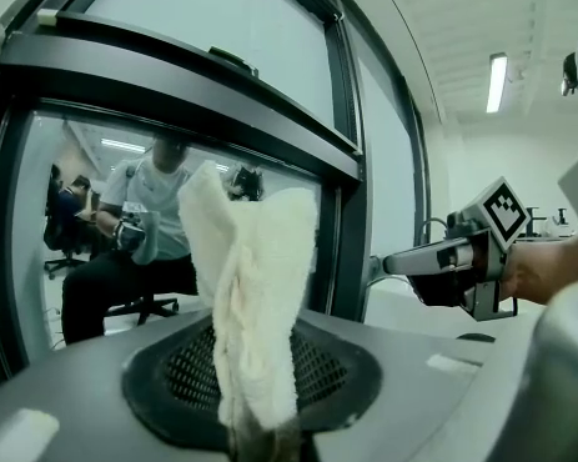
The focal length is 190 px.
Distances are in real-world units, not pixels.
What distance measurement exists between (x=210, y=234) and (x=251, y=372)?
0.263 ft

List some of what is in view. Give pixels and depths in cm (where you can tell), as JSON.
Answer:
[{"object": "cloth", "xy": [251, 301], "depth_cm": 9.6}, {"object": "glass", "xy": [99, 236]}]

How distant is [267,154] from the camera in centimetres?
41.2

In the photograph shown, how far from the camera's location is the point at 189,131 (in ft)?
0.95

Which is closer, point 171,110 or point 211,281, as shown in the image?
point 211,281

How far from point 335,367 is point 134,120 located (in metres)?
0.41

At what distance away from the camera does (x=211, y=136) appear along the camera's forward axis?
0.32m

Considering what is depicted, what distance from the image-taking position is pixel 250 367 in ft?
0.29

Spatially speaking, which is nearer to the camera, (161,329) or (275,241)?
(161,329)

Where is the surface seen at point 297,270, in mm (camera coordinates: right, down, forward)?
(5, 22, 105)

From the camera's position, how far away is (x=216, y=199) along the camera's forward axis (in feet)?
0.32

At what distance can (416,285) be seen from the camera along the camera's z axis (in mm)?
236

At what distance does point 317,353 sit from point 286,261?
0.05 meters

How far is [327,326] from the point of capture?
0.286 ft

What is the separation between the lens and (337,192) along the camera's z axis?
66.3cm

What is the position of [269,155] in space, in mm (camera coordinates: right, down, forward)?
(-43, -176, 416)

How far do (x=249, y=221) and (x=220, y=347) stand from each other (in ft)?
0.24

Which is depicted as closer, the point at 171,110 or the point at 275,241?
the point at 275,241
